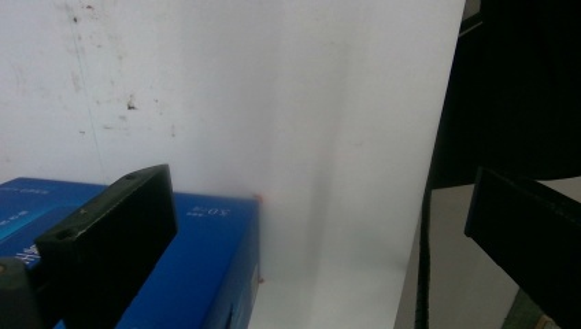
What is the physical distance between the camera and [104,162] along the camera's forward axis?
27.8cm

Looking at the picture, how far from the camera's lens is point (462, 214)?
0.97m

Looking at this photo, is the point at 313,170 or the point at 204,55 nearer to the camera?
the point at 204,55

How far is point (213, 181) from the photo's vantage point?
0.896 ft

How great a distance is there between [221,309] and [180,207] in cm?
10.4

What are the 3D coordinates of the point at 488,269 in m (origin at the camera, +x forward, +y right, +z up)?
(1.033, 0.692, -0.366)

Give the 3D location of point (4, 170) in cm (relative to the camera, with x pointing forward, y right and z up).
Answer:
(29.3, -28.3, -0.6)

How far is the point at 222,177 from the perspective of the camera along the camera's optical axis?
0.27 metres

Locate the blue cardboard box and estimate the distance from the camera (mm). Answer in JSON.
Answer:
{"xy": [206, 267], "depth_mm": 188}

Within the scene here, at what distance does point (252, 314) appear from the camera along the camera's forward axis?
1.073ft

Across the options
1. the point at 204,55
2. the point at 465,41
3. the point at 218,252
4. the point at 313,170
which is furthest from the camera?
the point at 465,41

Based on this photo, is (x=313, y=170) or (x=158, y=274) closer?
(x=158, y=274)

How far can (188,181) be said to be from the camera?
27.6cm

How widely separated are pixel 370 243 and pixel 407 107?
129 mm

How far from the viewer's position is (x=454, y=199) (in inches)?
37.67

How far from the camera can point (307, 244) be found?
0.943ft

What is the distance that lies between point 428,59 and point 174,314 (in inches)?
9.23

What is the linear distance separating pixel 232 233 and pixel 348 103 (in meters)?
0.14
